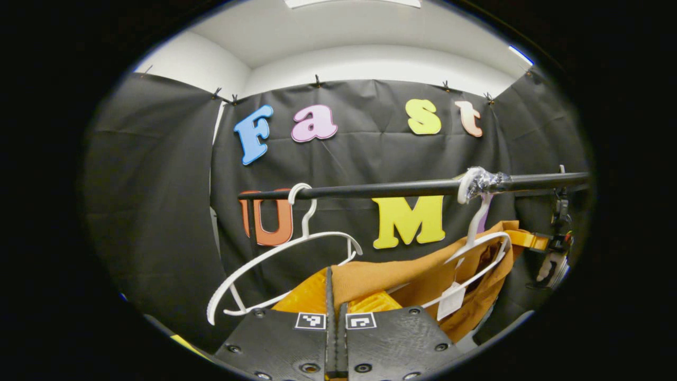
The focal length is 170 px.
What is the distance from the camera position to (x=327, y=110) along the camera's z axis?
2.229ft

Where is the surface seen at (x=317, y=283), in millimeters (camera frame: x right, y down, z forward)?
(-15, 74, 108)

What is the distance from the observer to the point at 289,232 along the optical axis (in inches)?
26.18

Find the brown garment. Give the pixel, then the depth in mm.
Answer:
(422,272), 118 mm

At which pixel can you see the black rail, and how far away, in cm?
[402, 188], 16.0 cm

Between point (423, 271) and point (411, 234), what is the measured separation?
525 millimetres

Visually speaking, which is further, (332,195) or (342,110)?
(342,110)

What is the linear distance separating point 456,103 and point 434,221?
0.707 metres

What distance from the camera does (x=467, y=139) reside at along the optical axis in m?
0.589

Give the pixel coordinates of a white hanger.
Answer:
(473, 234)

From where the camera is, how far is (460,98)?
23.74 inches

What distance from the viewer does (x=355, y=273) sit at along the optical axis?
118 millimetres

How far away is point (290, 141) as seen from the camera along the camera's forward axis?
689 mm

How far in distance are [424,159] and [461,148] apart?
21.4 cm

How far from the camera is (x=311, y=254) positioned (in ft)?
2.065

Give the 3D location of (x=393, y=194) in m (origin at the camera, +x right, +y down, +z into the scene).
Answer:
(0.058, 0.000, 0.168)

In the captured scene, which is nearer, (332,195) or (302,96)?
(332,195)

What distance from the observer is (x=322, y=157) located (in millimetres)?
672

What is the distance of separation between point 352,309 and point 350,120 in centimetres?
74.0
